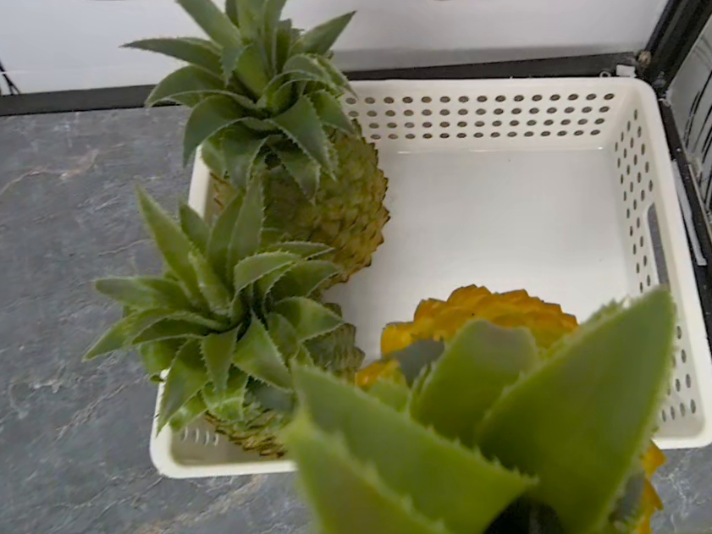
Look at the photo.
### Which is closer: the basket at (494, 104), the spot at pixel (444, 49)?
The basket at (494, 104)

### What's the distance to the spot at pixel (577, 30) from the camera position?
19.5 in

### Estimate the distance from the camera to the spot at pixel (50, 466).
18.1 in

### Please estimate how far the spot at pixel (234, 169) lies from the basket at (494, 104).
9.1 in

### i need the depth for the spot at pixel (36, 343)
19.3 in

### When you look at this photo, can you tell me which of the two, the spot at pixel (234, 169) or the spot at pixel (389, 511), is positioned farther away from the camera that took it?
The spot at pixel (234, 169)

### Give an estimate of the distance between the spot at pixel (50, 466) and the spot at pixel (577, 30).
21.1 in

